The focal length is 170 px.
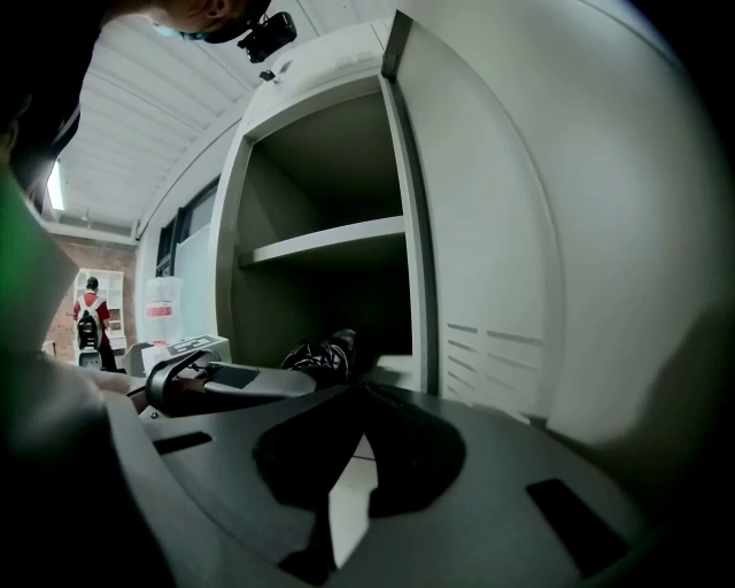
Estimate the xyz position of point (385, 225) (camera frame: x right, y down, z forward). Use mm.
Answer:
(19, -75, 183)

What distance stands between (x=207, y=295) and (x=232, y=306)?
0.127 feet

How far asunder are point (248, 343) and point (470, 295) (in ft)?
0.98

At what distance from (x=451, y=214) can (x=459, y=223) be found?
0.035ft

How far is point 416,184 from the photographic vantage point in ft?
0.42

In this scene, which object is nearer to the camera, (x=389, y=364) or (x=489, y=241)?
(x=489, y=241)

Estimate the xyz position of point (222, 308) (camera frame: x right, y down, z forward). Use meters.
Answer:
(-0.192, 0.020, 0.189)

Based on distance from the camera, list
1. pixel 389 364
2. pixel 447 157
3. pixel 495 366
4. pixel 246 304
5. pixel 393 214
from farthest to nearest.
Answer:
pixel 393 214 > pixel 389 364 > pixel 246 304 > pixel 447 157 > pixel 495 366

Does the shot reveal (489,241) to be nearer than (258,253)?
Yes

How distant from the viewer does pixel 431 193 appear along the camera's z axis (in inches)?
4.61

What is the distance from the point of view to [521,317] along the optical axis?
5.0 cm

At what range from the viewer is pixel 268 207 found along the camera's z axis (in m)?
0.29

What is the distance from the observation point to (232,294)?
215mm

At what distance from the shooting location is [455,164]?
80 mm

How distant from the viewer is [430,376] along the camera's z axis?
119 millimetres

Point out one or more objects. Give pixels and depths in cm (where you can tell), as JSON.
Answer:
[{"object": "umbrella", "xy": [322, 354]}, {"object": "shelf", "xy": [326, 240], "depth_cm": 20.2}]

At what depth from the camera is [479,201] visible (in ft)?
0.23

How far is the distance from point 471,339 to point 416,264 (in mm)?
63
